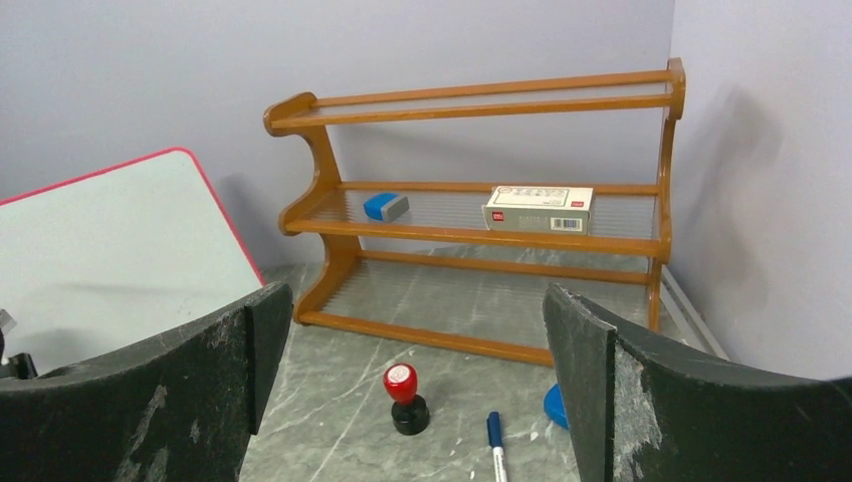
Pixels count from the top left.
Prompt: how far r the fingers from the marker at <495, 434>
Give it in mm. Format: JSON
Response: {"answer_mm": 356}

